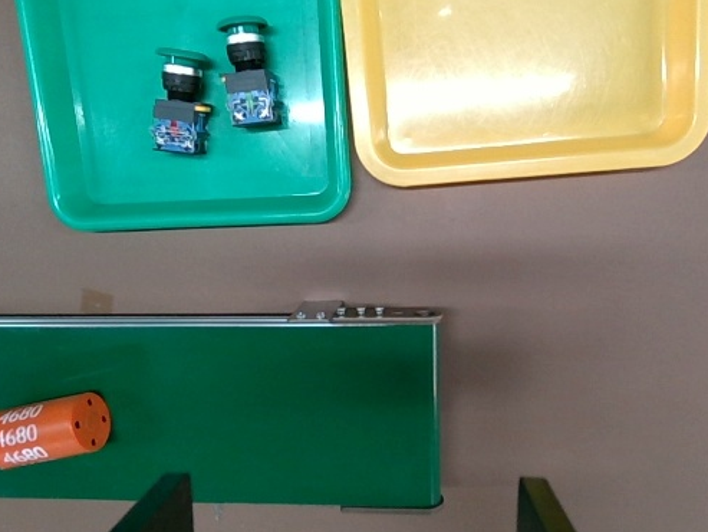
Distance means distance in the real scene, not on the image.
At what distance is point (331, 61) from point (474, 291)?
0.708 feet

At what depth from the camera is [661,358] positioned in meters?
0.448

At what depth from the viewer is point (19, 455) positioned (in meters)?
0.439

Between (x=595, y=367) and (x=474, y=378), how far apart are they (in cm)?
10.3

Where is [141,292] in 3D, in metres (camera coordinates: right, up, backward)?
(-0.188, -0.024, -0.508)

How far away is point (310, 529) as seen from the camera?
52.4cm

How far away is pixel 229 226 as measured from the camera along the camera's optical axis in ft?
1.598

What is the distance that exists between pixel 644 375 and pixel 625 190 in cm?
15.9

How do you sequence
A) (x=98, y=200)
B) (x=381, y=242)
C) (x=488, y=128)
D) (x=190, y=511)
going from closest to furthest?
1. (x=190, y=511)
2. (x=488, y=128)
3. (x=381, y=242)
4. (x=98, y=200)

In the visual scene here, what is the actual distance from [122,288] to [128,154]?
0.385 feet

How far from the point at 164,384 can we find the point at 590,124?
1.283ft

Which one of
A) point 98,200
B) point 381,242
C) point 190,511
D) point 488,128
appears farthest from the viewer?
point 98,200

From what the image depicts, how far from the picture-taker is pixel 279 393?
428 millimetres

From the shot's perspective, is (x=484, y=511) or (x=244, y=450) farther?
(x=484, y=511)

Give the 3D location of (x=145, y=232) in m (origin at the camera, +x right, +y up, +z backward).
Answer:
(-0.180, 0.029, -0.498)

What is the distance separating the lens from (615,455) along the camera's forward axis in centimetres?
46.7

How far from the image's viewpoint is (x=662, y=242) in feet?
1.419

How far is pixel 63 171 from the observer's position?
0.481 m

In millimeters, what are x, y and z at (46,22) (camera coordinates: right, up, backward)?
(-244, 194, -467)

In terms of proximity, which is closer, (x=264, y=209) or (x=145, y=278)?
(x=264, y=209)

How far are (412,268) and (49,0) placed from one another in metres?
0.362

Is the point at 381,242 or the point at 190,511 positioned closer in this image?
the point at 190,511

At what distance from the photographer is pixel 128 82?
0.478 meters
